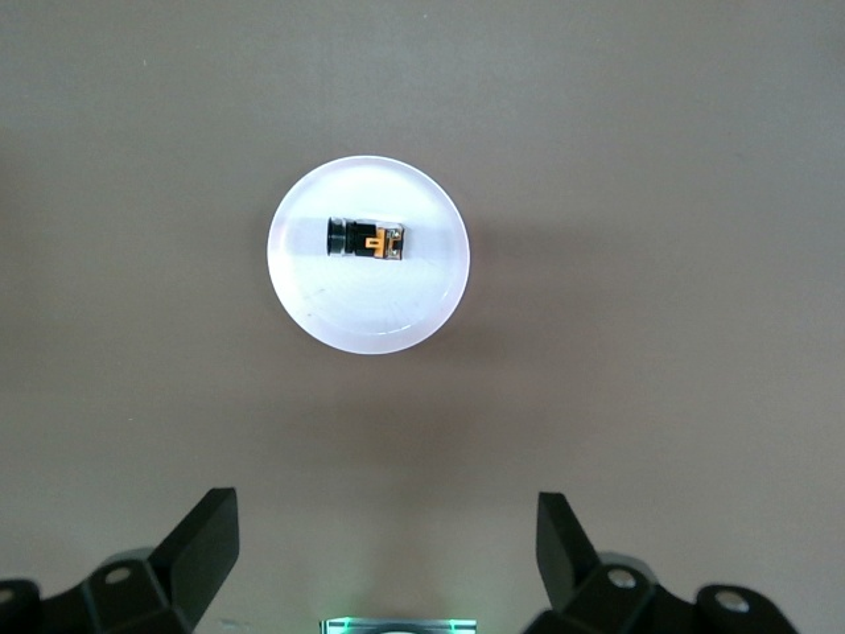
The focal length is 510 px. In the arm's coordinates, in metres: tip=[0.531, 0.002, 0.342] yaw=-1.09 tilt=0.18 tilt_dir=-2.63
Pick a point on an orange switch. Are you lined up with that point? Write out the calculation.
Orange switch: pixel (367, 239)
Going straight down, the gripper lands at: (408, 277)
Error right in the picture ≈ -0.034 m
Error up in the picture ≈ 0.043 m
Picture right, in the arm's axes = (cos(yaw), sin(yaw)) = (cos(-1.09), sin(-1.09)) = (0.462, -0.887)
Picture up, in the arm's axes = (-sin(yaw), cos(yaw)) = (0.887, 0.462)
Move = error right × picture right + error up × picture up = -0.034 × (0.462, -0.887) + 0.043 × (0.887, 0.462) = (0.022, 0.050) m
Target = tip + move = (0.531, 0.002) + (0.022, 0.050) = (0.553, 0.052) m
Length of the move = √(0.022² + 0.050²) = 0.055 m
Lined up (within 0.02 m)? 0.055 ≥ 0.02, so no
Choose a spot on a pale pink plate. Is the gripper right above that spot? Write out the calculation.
Pale pink plate: pixel (317, 297)
Going straight down, the gripper lands at: (408, 277)
Error right in the picture ≈ -0.089 m
Error up in the picture ≈ -0.019 m
Picture right, in the arm's axes = (cos(yaw), sin(yaw)) = (cos(-1.09), sin(-1.09)) = (0.462, -0.887)
Picture up, in the arm's axes = (-sin(yaw), cos(yaw)) = (0.887, 0.462)
Move = error right × picture right + error up × picture up = -0.089 × (0.462, -0.887) + (-0.019) × (0.887, 0.462) = (-0.058, 0.070) m
Target = tip + move = (0.531, 0.002) + (-0.058, 0.070) = (0.473, 0.072) m
Length of the move = √((-0.058)² + 0.070²) = 0.091 m
Lined up (within 0.02 m)? 0.091 ≥ 0.02, so no
